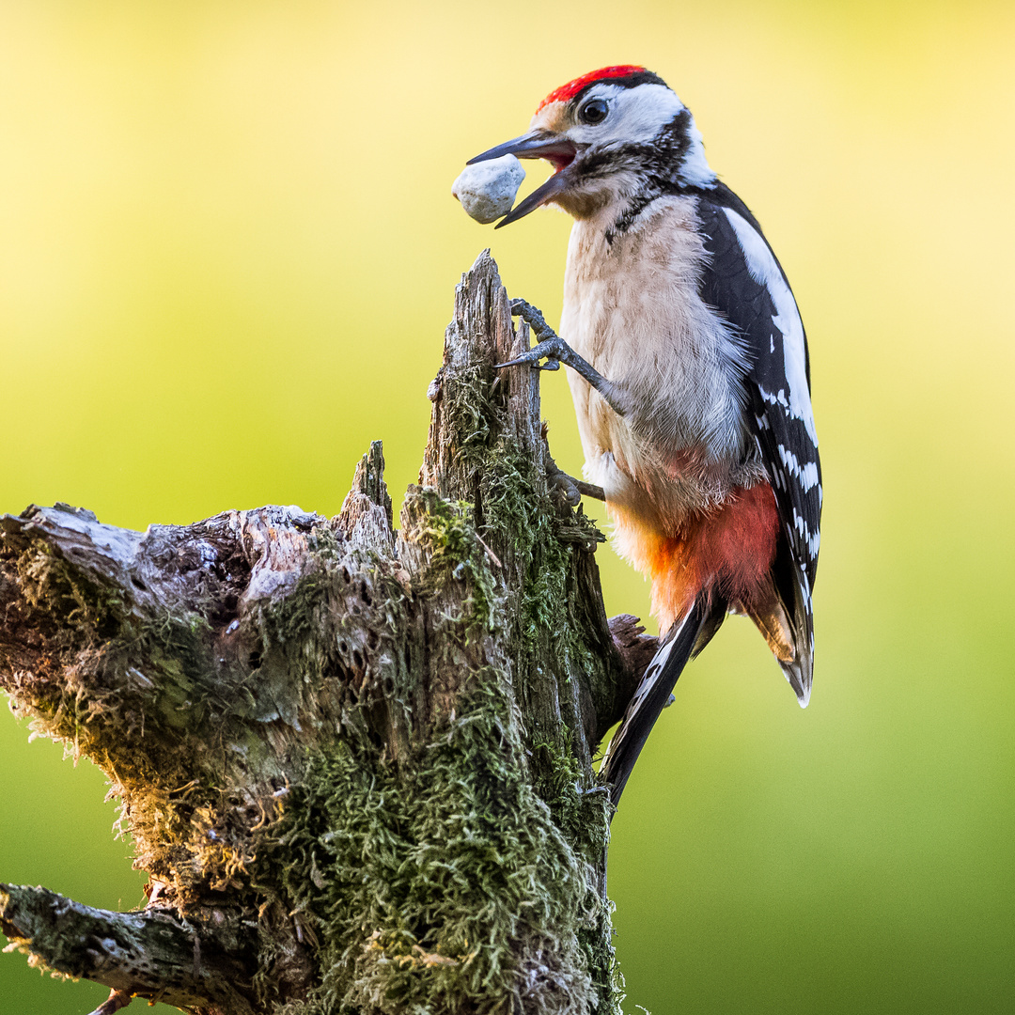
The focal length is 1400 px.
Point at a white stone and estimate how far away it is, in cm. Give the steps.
Location: (490, 188)
Edge pixels: (463, 207), (521, 163)
Size in pixels = sqrt((521 - 463)^2 + (207 - 163)^2) = 73 px
Actual size ≈ 1.8 cm
Depth = focal length * actual size / size in pixels = 1400 * 1.8 / 73 = 34.5 cm
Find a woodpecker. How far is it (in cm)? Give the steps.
Location: (678, 380)
Edge pixels: (612, 70), (804, 705)
Size in pixels = sqrt((804 - 612)^2 + (705 - 70)^2) = 663 px
Actual size ≈ 17.4 cm
Depth = focal length * actual size / size in pixels = 1400 * 17.4 / 663 = 36.7 cm
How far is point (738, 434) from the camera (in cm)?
36.3
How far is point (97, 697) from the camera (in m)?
0.273
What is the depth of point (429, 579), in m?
0.288
